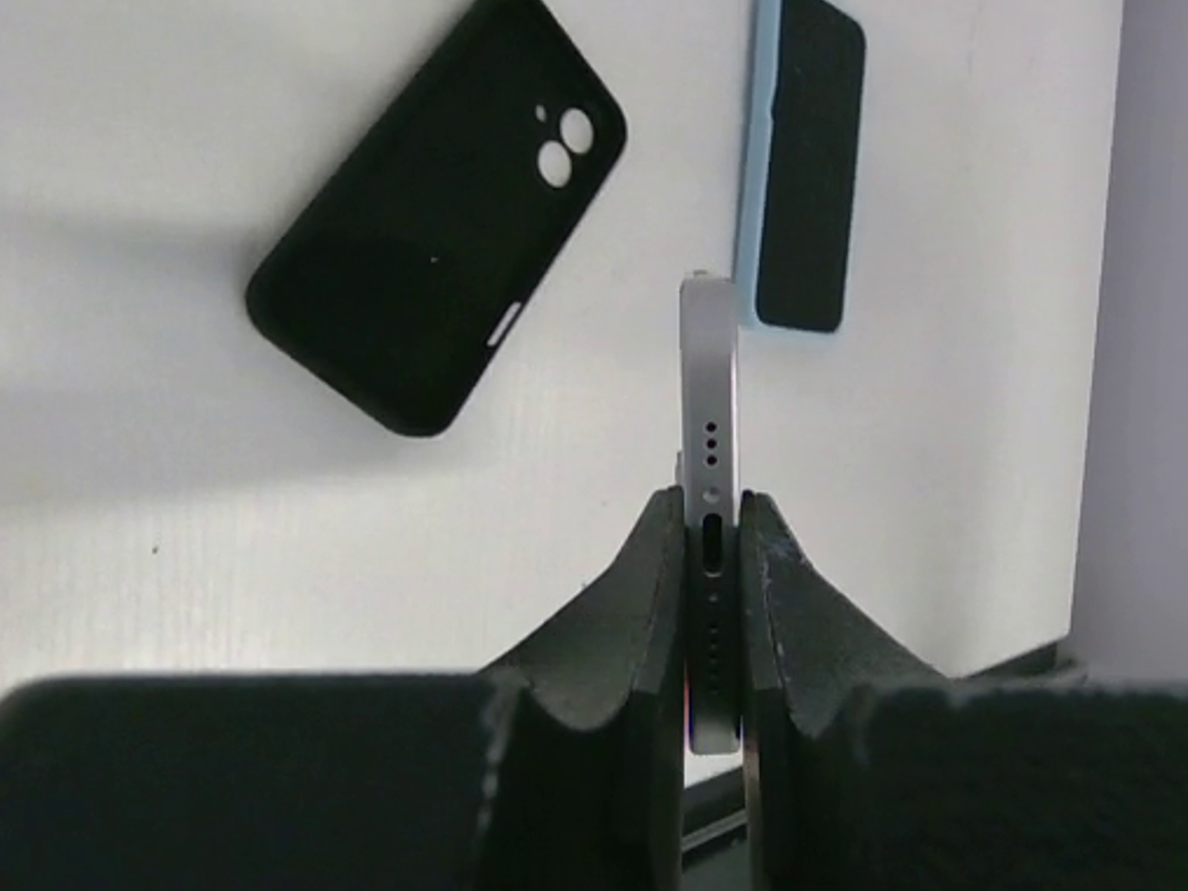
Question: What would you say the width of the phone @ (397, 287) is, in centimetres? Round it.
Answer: roughly 8 cm

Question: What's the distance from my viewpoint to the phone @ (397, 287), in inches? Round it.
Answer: roughly 11 in

